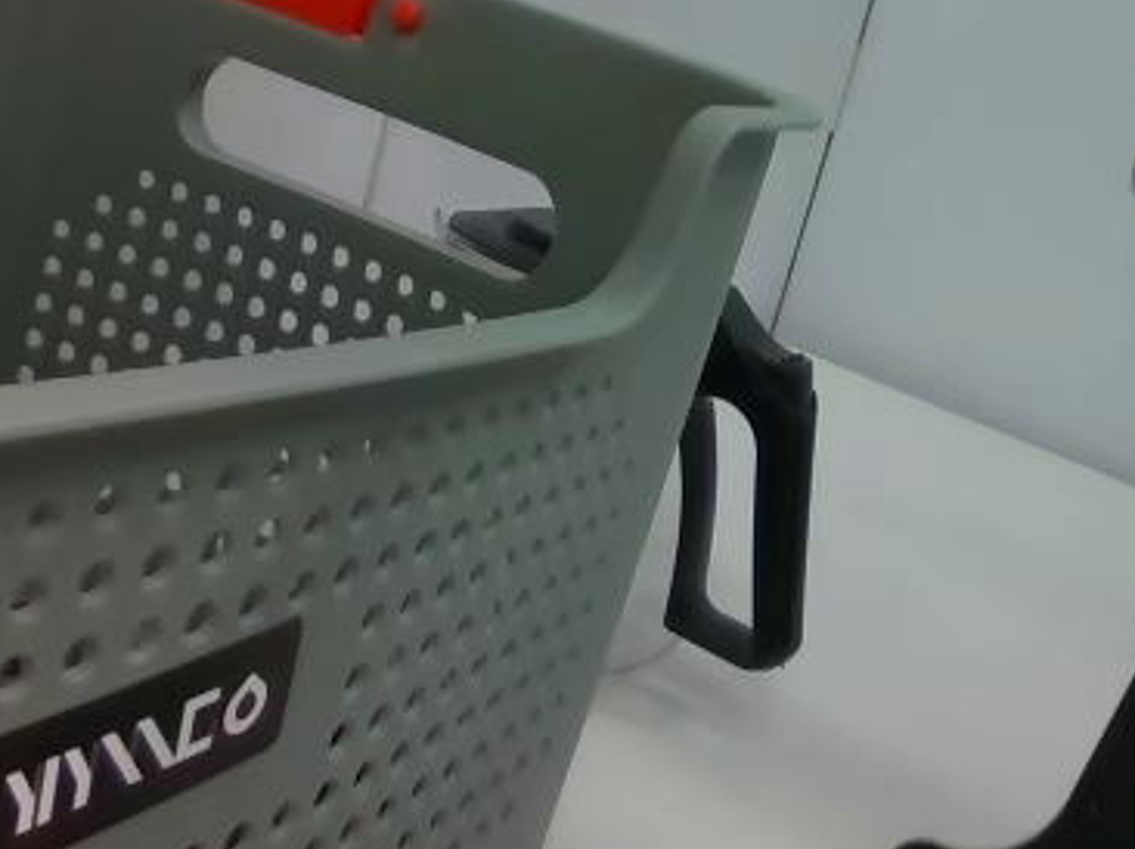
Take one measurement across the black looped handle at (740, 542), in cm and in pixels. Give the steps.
True span: about 9.8 cm
Edges: (730, 662), (760, 322)
Span in pixels = sqrt((760 - 730)^2 + (662 - 322)^2) = 341 px
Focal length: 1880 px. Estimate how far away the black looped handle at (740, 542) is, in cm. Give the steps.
Distance = focal length * true span / span in pixels = 1880 * 9.8 / 341 = 54.0 cm
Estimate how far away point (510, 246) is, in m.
0.521
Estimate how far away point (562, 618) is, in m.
0.362
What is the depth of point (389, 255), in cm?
45.2
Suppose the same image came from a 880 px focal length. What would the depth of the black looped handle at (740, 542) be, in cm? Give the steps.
Distance = focal length * true span / span in pixels = 880 * 9.8 / 341 = 25.3 cm
